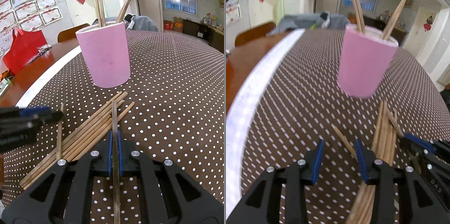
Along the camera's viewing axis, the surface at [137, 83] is 19.2 cm out.
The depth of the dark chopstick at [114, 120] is 14.7 cm.
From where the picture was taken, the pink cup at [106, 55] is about 14.6 cm away.
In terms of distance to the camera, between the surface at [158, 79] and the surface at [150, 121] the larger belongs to the surface at [158, 79].
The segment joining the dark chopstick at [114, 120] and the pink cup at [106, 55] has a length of 9.9 cm.
